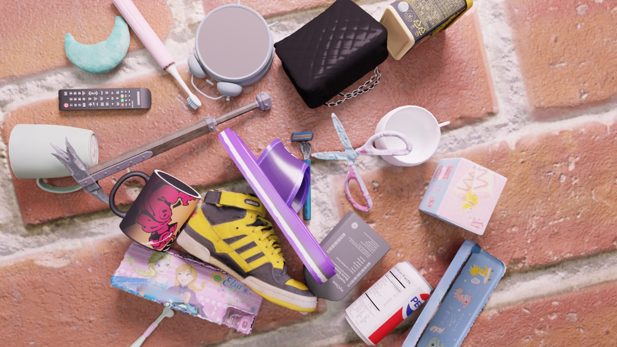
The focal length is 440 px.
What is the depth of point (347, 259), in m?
0.684
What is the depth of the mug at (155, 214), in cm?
67.2
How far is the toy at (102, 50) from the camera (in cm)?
69.8
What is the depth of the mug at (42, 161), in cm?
68.0
